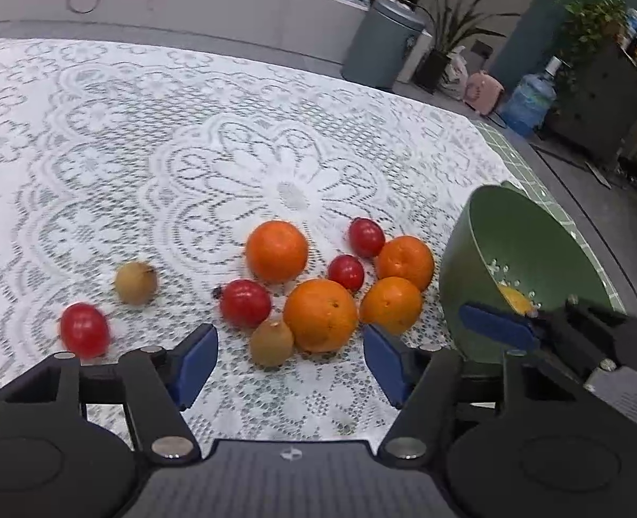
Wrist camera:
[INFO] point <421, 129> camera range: 57 centimetres.
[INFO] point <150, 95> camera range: 37 centimetres.
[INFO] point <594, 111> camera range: 240 centimetres.
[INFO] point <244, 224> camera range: 31 centimetres.
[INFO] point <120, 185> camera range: 28 centimetres.
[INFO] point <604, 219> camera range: 213 centimetres.
